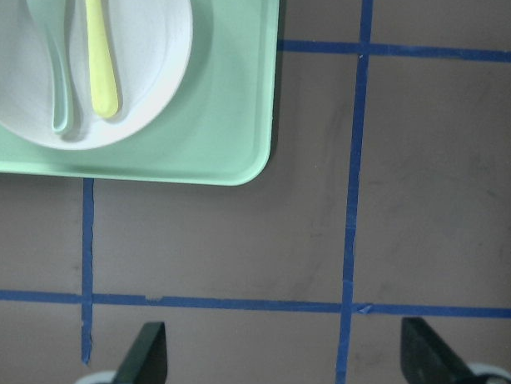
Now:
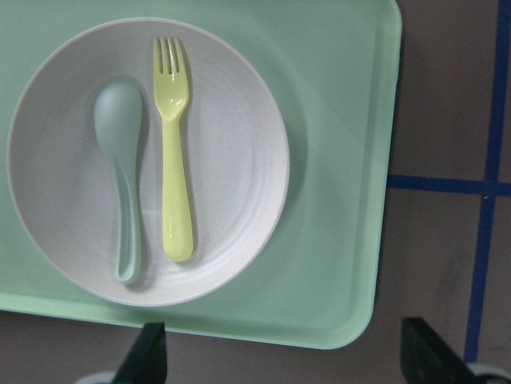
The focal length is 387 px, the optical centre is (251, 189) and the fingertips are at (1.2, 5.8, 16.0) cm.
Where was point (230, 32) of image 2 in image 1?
out of view
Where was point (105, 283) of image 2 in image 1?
[42, 136]
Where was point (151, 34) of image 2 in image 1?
out of view
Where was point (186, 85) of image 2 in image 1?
out of view
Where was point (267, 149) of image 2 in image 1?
[177, 17]
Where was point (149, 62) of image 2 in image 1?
out of view
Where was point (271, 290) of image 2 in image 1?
[188, 142]
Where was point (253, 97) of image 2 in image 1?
out of view
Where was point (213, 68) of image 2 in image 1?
out of view
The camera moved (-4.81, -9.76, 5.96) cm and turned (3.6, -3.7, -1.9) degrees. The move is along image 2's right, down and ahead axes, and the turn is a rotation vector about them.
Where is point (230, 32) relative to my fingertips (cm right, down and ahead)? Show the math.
In image 1: out of view, so can't triangulate
Depth by eye ≈ 28.6 cm
Right of the camera = (x − centre x) × depth ÷ focal length = (230 − 251) × 28.6 ÷ 387 = -1.6 cm
Down from the camera = (y − centre y) × depth ÷ focal length = (32 − 189) × 28.6 ÷ 387 = -11.6 cm
From the fingertips = (right, down, depth) − fingertips = (-1.6, -11.6, 28.6) − (1.2, 5.8, 16.0) = (-2.8, -17.4, 12.6) cm
Is that point where the fingertips would close? no
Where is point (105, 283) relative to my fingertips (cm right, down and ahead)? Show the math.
In image 1: (42, 136)
Lens distortion: small
Corrected for the turn = (42, 136) rotated by (-3.6, 3.7, 1.9) degrees = (76, 156)
Shift in y = 156 − 283 = -127 px
Pixels from centre = 156 − 189 = -33 px
Depth = (focal length × move down − pixels from centre × move ahead) ÷ shift = (387 × (-9.76) − (-33) × 5.96) ÷ (-127) = (-3777.12 − (-196.68)) ÷ (-127) = -3580.44 ÷ (-127) = 28.2 cm
Right of the camera = (x − centre x) × depth ÷ focal length = (105 − 251) × 28.2 ÷ 387 = -10.6 cm
Down from the camera = (y − centre y) × depth ÷ focal length = (283 − 189) × 28.2 ÷ 387 = 6.8 cm
From the fingertips = (right, down, depth) − fingertips = (-10.6, 6.8, 28.2) − (1.2, 5.8, 16.0) = (-11.8, 1.0, 12.2) cm
Is that point where the fingertips would close? no
